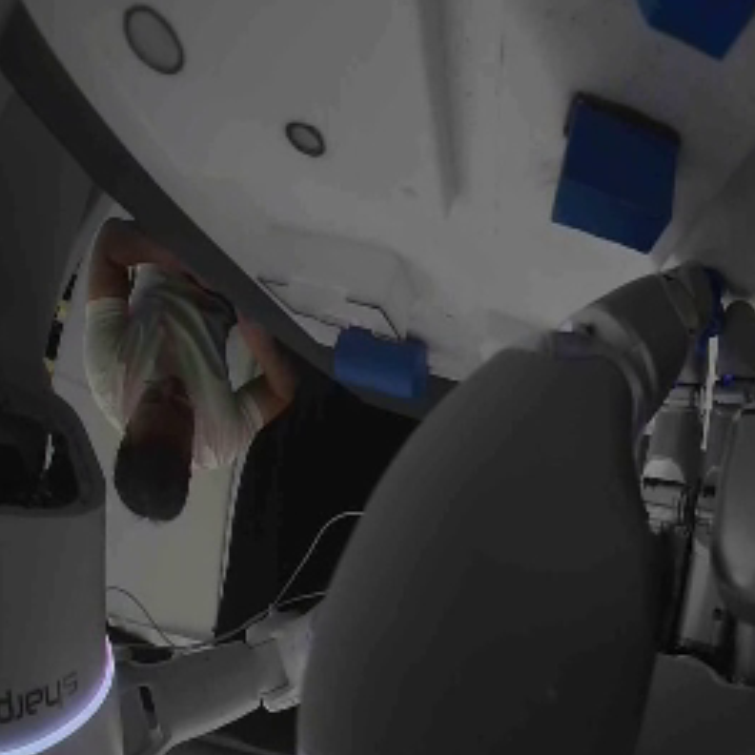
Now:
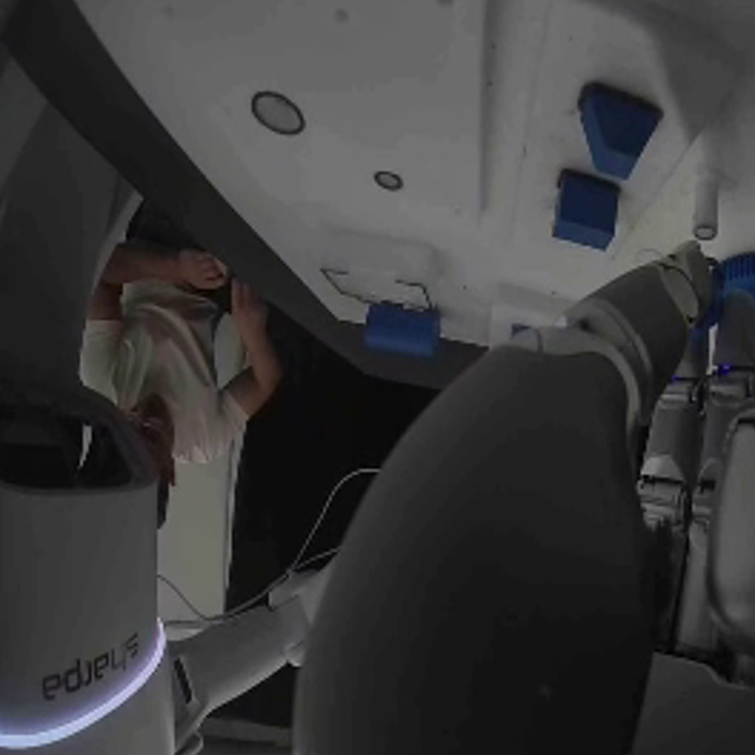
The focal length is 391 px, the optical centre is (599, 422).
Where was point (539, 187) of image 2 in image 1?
[533, 136]
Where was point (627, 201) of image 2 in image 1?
[691, 170]
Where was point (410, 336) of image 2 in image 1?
[387, 370]
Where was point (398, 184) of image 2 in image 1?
[320, 145]
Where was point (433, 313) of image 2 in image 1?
[411, 343]
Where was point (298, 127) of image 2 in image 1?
[178, 60]
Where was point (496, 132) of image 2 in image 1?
[458, 37]
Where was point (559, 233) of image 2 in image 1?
[565, 215]
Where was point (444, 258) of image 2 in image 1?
[415, 272]
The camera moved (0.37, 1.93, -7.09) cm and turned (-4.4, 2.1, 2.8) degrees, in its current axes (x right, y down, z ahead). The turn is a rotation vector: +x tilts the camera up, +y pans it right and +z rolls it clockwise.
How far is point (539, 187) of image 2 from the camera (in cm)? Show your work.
In image 1: (533, 136)
Lens distortion: too large to triangulate
Depth by eye ≈ 14.3 cm
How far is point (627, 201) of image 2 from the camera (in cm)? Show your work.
In image 1: (691, 170)
Lens distortion: too large to triangulate
Depth by eye ≈ 14.6 cm
